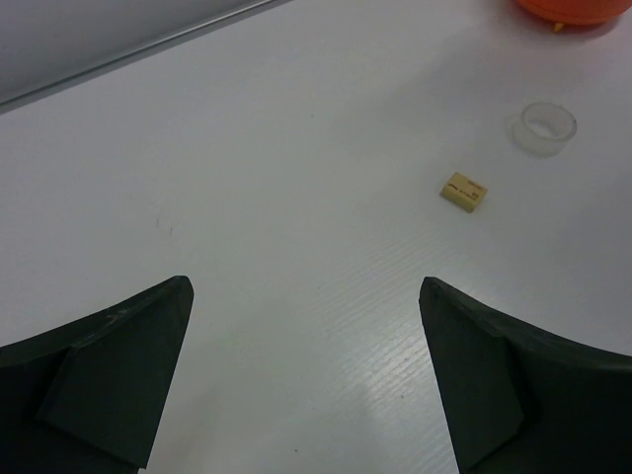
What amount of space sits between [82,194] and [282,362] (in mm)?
241

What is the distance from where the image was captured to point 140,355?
0.11 m

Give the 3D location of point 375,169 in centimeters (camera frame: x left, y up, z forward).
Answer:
(-5.2, 6.7, 35.4)

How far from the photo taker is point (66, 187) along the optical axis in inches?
13.86

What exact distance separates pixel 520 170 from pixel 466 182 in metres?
0.06

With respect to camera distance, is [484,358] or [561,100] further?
[561,100]

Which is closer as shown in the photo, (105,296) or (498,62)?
(105,296)

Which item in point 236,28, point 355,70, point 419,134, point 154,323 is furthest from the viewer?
point 236,28

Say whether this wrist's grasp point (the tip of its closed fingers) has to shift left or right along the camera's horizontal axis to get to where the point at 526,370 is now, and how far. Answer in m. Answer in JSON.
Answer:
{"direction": "right", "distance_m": 0.047}

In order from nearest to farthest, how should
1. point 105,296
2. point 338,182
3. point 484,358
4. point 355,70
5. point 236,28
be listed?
point 484,358 → point 105,296 → point 338,182 → point 355,70 → point 236,28

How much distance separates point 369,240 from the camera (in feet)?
1.05

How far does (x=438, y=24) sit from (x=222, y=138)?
29.3 centimetres

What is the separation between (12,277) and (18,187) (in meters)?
0.10

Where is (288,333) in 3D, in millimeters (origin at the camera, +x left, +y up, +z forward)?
(22, -67, 285)

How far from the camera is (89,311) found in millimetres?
296

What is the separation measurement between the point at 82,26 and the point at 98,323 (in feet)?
1.58

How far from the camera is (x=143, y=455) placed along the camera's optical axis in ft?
0.36

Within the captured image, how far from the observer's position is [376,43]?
43.6 centimetres

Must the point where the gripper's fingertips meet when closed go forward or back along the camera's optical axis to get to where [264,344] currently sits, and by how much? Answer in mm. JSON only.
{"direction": "forward", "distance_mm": 132}

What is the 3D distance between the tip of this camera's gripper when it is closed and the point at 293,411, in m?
0.15

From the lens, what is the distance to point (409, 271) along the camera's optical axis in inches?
12.05

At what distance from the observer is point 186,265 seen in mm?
313

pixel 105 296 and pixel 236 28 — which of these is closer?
pixel 105 296

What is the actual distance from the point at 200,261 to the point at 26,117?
0.27 meters

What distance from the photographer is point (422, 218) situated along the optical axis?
32.8 cm

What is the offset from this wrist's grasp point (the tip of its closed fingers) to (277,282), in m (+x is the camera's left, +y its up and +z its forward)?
(0.026, -0.016, 0.154)

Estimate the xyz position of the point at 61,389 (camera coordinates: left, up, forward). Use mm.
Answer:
(51, -29, 75)
